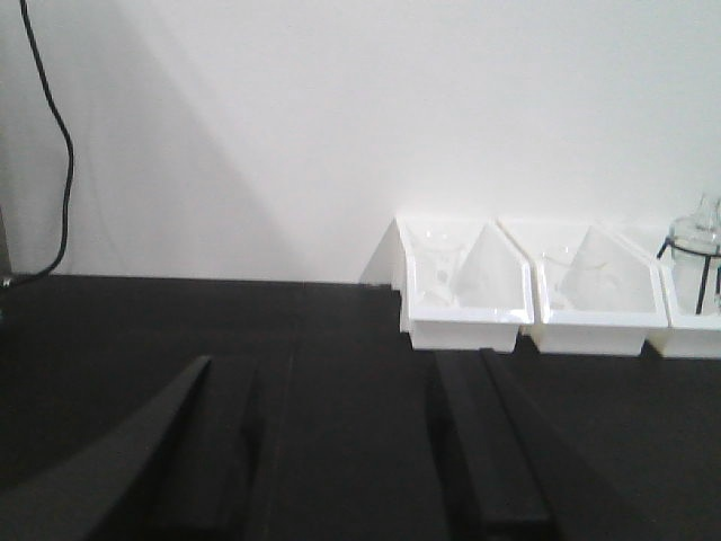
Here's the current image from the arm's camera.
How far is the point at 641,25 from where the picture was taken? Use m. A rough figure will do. 0.78 meters
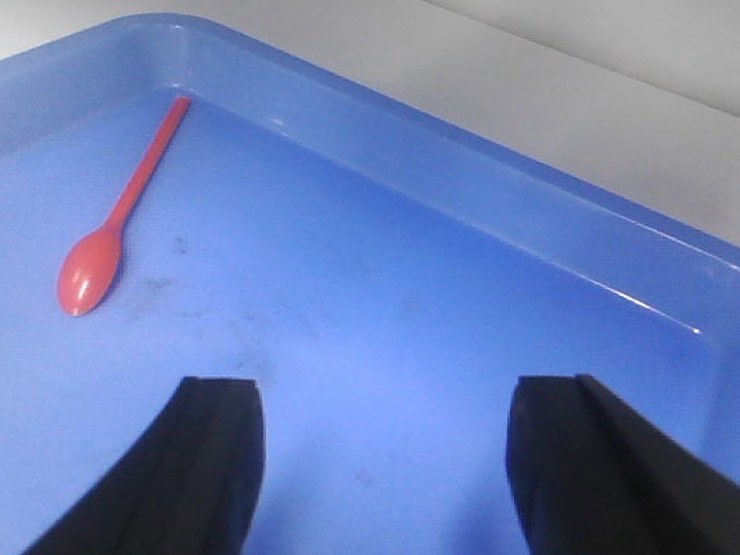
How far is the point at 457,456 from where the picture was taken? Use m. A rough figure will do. 0.22 meters
